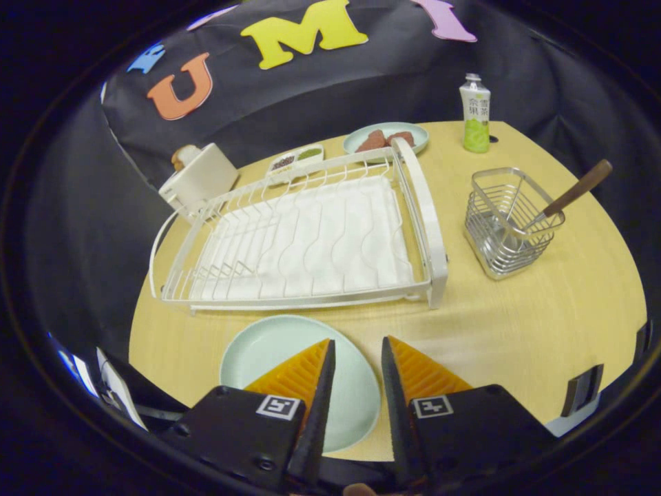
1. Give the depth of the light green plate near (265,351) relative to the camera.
231 mm
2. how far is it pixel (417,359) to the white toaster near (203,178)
606 mm
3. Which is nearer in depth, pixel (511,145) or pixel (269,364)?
Pixel (269,364)
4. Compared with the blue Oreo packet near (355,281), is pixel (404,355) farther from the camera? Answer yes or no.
This photo doesn't show any blue Oreo packet.
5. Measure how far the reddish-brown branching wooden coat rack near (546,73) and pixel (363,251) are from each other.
I can't tell, because I don't see any reddish-brown branching wooden coat rack.
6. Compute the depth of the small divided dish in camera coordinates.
558 mm
